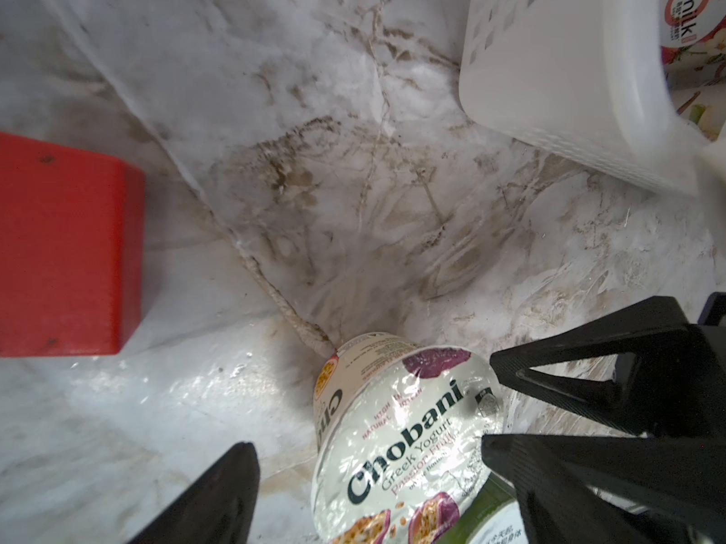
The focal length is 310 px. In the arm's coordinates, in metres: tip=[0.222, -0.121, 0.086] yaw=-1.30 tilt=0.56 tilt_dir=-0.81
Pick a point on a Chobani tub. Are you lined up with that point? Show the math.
Chobani tub: at (407, 403)
Going straight down, the gripper lands at: (362, 421)
Gap right in the picture ~ 0.020 m
Gap up in the picture ~ 0.001 m
Picture right, in the arm's axes = (cos(yaw), sin(yaw)) = (cos(-1.30), sin(-1.30)) = (0.267, -0.964)
Picture up, in the arm's axes = (-sin(yaw), cos(yaw)) = (0.964, 0.267)
Move = gap right * picture right + gap up * picture up = 0.020 * (0.267, -0.964) + 0.001 * (0.964, 0.267) = (0.006, -0.019) m
Goal = tip + move = (0.222, -0.121) + (0.006, -0.019) = (0.228, -0.140) m
Length of the move = sqrt(0.006**2 + (-0.019)**2) = 0.01992 m
Lined up (within 0.02 m)? 0.01992 < 0.02, so yes
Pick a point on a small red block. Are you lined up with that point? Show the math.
Small red block: at (61, 195)
Going straight down, the gripper lands at: (362, 421)
Gap right in the picture ~ -0.075 m
Gap up in the picture ~ 0.075 m
Picture right, in the arm's axes = (cos(yaw), sin(yaw)) = (cos(-1.30), sin(-1.30)) = (0.267, -0.964)
Picture up, in the arm's axes = (-sin(yaw), cos(yaw)) = (0.964, 0.267)
Move = gap right * picture right + gap up * picture up = -0.075 * (0.267, -0.964) + 0.075 * (0.964, 0.267) = (0.052, 0.092) m
Goal = tip + move = (0.222, -0.121) + (0.052, 0.092) = (0.274, -0.029) m
Length of the move = sqrt(0.052**2 + 0.092**2) = 0.106 m
Lined up (within 0.02 m)? 0.106 >= 0.02, so no
